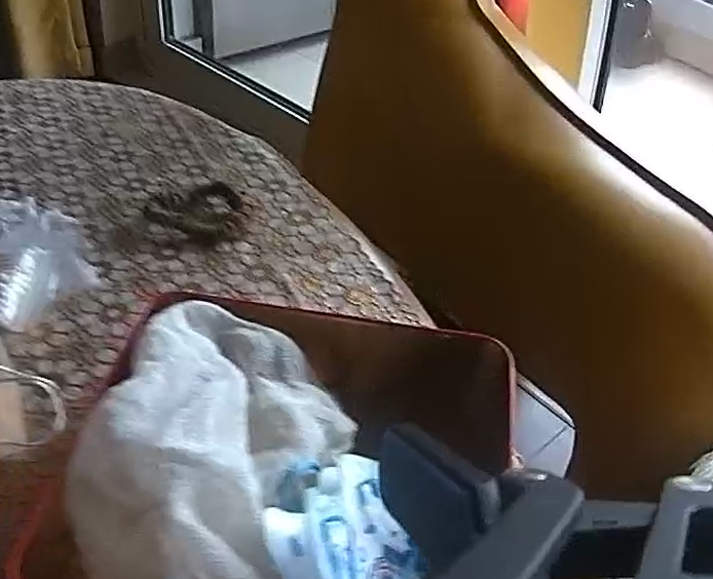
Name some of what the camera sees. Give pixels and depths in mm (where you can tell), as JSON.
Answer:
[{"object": "red box", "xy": [497, 378], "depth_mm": 349}, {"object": "white gauze cloth", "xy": [189, 450], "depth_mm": 266}, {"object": "blue-printed face mask", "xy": [343, 539], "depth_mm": 268}, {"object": "clear bag", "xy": [22, 271]}, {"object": "dark bead bracelet", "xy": [193, 206]}]

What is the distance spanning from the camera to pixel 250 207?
51.0cm

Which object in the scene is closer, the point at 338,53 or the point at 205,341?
the point at 205,341

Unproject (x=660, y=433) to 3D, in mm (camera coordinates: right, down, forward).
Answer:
(267, 123, 618)

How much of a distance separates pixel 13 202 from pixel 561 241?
46.0 centimetres

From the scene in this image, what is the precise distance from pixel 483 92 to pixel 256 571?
1.923 feet

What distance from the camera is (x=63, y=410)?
0.38 m

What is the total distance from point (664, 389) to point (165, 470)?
1.596 ft

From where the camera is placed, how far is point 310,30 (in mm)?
2019

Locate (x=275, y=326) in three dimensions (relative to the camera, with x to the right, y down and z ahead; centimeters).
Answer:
(-3.8, 1.8, 36.4)

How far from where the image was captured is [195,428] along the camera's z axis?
277mm

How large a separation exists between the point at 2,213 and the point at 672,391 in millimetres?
548

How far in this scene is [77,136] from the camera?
598 mm

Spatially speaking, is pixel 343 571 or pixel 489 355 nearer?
pixel 343 571

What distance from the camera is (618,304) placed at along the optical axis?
64.1cm

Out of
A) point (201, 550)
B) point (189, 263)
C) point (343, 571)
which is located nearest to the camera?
point (201, 550)

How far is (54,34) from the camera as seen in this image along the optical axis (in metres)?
1.59

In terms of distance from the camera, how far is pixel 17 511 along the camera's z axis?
0.33 meters
